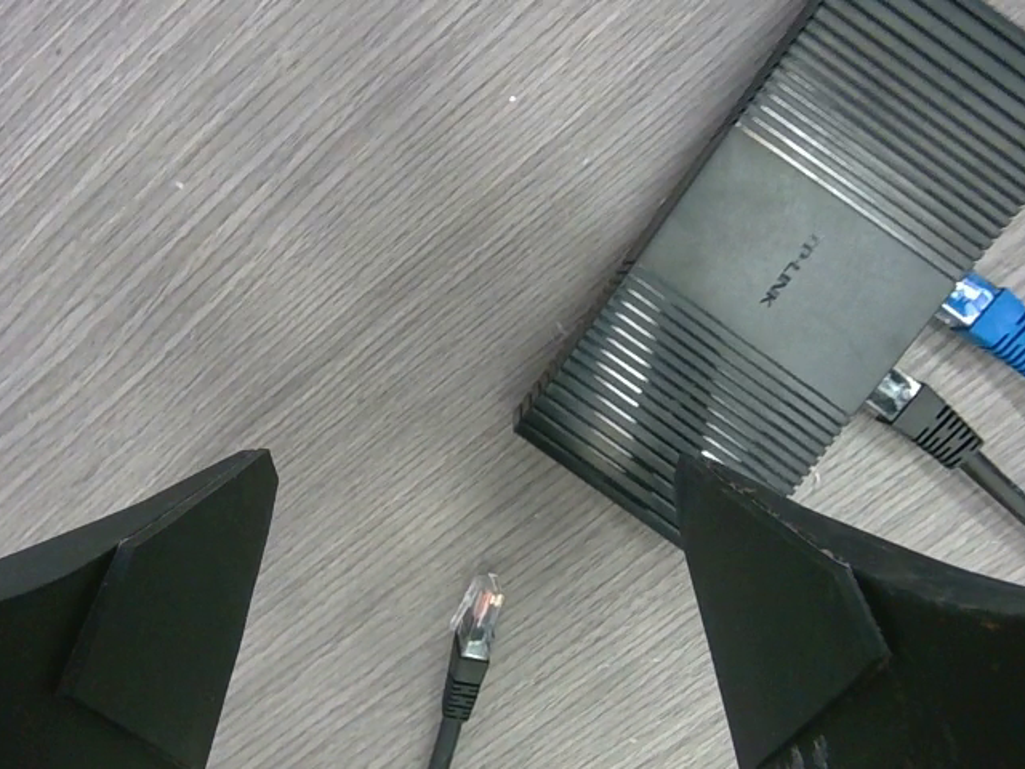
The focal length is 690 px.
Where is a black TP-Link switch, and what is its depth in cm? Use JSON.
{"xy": [897, 135], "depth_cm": 15.5}
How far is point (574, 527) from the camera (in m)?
0.20
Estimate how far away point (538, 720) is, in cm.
20.7
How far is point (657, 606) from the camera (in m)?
0.20
